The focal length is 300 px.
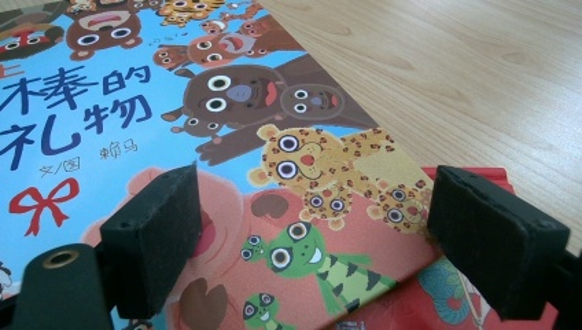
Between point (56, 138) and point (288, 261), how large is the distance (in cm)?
11.3

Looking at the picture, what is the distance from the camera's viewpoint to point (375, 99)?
169 millimetres

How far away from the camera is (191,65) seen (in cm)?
15.9

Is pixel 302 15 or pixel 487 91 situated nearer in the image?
pixel 487 91

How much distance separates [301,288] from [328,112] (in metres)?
0.078

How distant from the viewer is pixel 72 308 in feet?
0.139

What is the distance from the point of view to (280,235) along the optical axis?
0.332ft

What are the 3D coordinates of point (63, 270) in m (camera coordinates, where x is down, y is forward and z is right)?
(0.018, 0.050, -0.038)

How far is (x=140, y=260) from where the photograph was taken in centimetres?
5.8

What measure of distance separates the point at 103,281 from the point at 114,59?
0.148 m

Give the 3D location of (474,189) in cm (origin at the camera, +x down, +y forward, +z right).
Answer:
(0.6, 7.3, 4.5)

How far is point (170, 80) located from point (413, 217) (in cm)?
12.9

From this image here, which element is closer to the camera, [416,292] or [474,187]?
[474,187]

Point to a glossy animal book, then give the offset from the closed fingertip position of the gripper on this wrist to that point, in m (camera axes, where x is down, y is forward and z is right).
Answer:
(170, 103), offset (-0.035, 0.028, -0.065)

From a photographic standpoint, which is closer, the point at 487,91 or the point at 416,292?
the point at 416,292

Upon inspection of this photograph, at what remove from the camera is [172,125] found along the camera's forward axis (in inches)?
5.18

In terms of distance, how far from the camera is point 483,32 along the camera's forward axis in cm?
20.6

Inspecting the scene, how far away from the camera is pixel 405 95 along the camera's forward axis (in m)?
0.171
